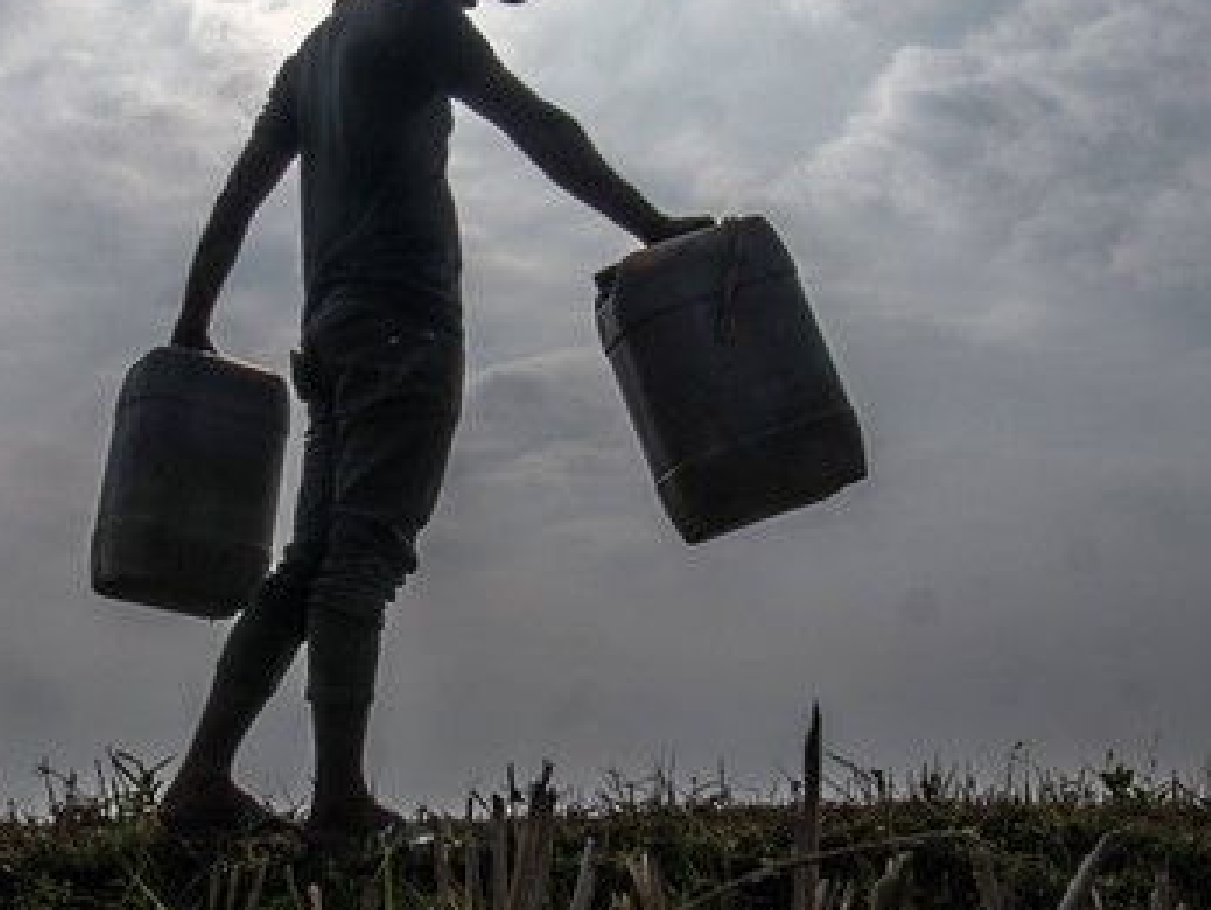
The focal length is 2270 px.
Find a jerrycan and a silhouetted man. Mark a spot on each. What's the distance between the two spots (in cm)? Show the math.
Jerrycan: at (726, 379), depth ≈ 362.0 cm
Silhouetted man: at (372, 323), depth ≈ 383.1 cm
Difference in the image plane ≈ 58.8 cm
Depth difference = 383.1 − 362.0 = 21.1 cm
Straight-line distance = √(difference in the image plane² + depth difference²) = √(58.8² + 21.1²) = 62.5 cm
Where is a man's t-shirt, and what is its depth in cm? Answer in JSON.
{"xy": [376, 155], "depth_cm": 383.8}
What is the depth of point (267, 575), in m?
3.95
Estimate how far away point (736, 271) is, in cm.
363.9
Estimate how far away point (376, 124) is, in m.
3.83
